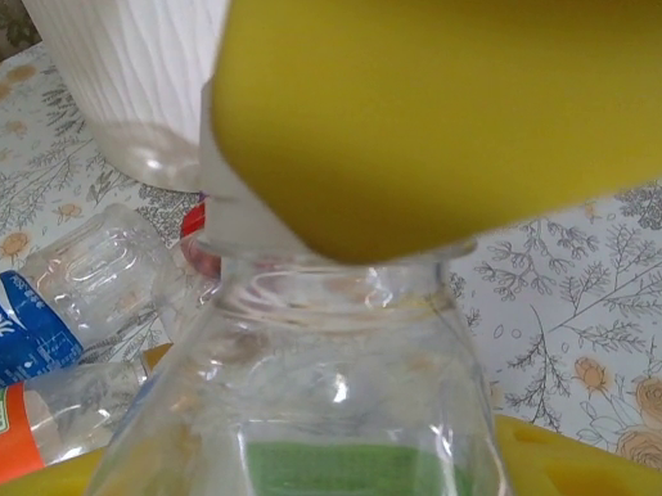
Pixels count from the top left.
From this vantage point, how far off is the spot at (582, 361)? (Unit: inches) 12.1 in.
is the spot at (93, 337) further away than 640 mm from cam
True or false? False.
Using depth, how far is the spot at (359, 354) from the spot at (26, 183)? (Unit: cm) 41.4 cm.
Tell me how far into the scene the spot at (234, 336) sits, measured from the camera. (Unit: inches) 3.1 in.
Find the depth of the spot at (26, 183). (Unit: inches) 15.7 in.
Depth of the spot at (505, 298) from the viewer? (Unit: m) 0.338 m.
